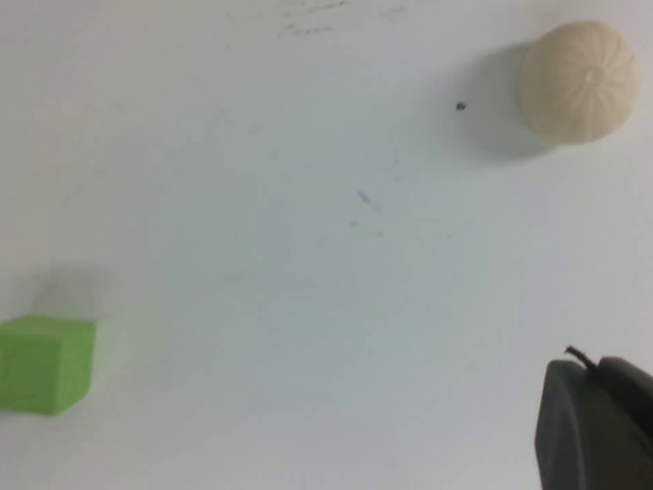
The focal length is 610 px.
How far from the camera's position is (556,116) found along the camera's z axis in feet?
0.860

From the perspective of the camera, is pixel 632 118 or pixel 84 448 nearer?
pixel 632 118

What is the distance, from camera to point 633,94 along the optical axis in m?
0.258

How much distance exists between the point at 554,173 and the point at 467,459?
0.147 metres

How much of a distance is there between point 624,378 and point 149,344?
10.01 inches

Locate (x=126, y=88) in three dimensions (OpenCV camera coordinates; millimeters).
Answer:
(-98, -77, 307)

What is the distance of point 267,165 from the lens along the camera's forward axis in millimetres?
304

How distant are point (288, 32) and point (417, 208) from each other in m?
0.106

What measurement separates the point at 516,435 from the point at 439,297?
7.8 cm

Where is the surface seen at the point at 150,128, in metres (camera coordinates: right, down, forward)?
(-0.086, -0.057, 0.307)

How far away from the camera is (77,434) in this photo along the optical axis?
1.044ft

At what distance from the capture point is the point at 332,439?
12.12 inches

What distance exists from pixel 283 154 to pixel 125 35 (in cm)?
9.7

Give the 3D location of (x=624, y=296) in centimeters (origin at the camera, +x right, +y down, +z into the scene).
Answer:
(14.4, 2.5, 29.3)

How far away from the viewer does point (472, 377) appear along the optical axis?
30.0 centimetres

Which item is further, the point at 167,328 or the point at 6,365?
the point at 167,328

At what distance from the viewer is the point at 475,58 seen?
0.294m

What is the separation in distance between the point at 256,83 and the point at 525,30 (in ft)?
0.430

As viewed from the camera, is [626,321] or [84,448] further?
[84,448]

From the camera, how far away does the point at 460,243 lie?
0.298 m

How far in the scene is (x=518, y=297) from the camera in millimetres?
297
